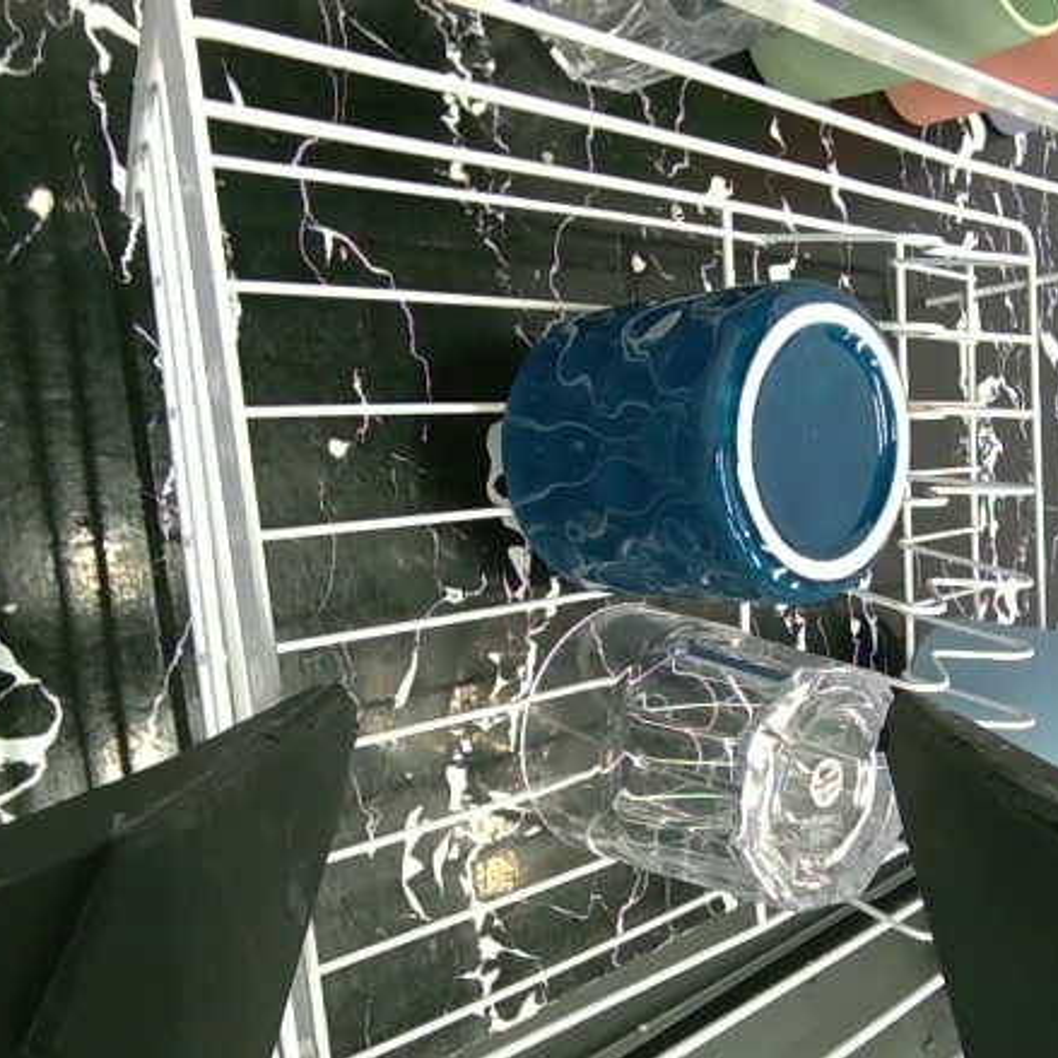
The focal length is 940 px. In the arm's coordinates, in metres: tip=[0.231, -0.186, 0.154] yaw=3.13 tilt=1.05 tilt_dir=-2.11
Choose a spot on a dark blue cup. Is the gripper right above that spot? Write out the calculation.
Dark blue cup: pixel (700, 447)
Where the gripper would land: (278, 648)
Gap right in the picture ≈ 0.059 m
Gap up in the picture ≈ 0.051 m
Picture right, in the arm's axes = (cos(yaw), sin(yaw)) = (cos(3.13), sin(3.13)) = (-1.000, 0.012)
Picture up, in the arm's axes = (-sin(yaw), cos(yaw)) = (-0.012, -1.000)
Move = gap right * picture right + gap up * picture up = 0.059 * (-1.000, 0.012) + 0.051 * (-0.012, -1.000) = (-0.060, -0.050) m
Target = tip + move = (0.231, -0.186) + (-0.060, -0.050) = (0.171, -0.236) m
Distance to move = sqrt((-0.060)^2 + (-0.050)^2) = 0.078 m
Lined up (within 0.02 m)? 0.078 >= 0.02, so no
